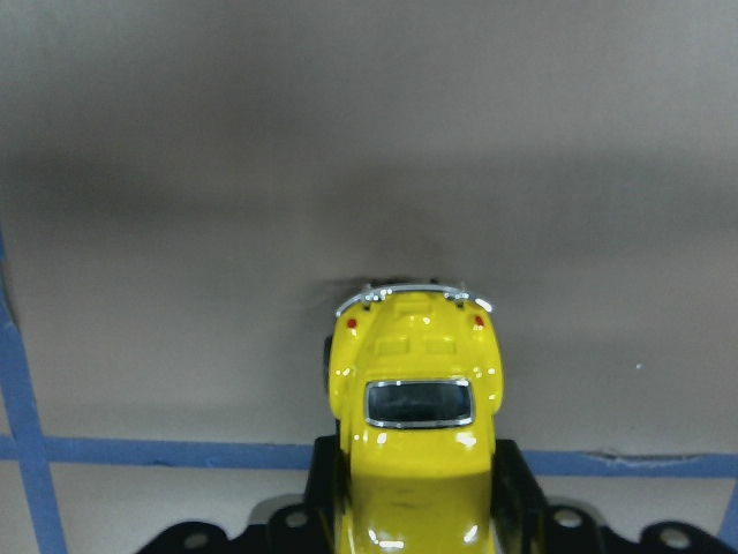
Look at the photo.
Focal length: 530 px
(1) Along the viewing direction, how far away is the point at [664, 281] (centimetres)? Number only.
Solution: 16.0
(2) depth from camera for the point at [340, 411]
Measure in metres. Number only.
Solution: 0.141
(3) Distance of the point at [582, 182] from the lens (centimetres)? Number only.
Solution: 14.9
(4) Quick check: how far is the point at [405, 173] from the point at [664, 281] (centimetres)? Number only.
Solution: 8.5
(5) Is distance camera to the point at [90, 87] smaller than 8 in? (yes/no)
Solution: yes
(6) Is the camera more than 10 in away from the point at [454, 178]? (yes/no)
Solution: no
